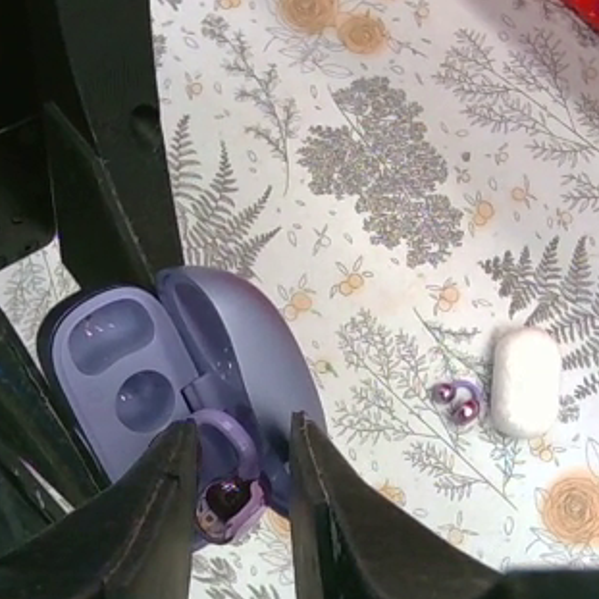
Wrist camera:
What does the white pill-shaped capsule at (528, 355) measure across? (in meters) Around 0.038m
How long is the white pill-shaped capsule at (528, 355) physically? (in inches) Around 2.6in
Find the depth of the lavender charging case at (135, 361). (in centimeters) Around 15.8cm
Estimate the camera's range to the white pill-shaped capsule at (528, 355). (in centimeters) Around 45.2cm
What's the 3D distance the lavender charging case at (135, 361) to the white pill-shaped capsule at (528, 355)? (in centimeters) Around 35.0cm
